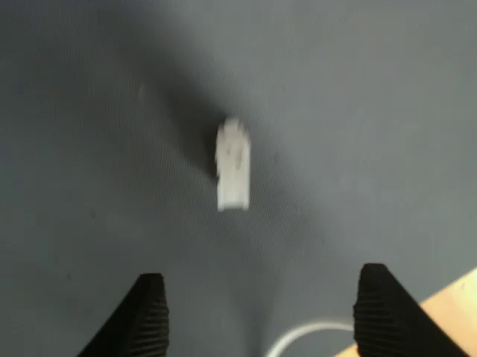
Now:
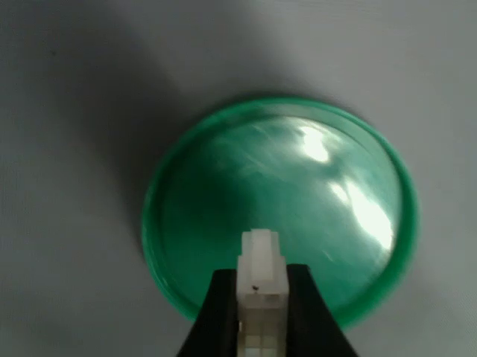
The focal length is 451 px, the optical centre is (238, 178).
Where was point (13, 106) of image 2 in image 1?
out of view
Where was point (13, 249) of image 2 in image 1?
out of view
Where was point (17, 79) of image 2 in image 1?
out of view
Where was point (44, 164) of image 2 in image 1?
out of view
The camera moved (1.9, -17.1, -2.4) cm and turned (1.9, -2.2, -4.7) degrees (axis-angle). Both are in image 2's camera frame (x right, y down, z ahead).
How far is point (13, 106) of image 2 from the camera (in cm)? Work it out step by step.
Same point in image 1: out of view, so can't triangulate
Depth by eye ≈ 13.7 cm
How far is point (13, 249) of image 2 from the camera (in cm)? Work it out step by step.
Same point in image 1: out of view, so can't triangulate
Depth by eye ≈ 15.6 cm
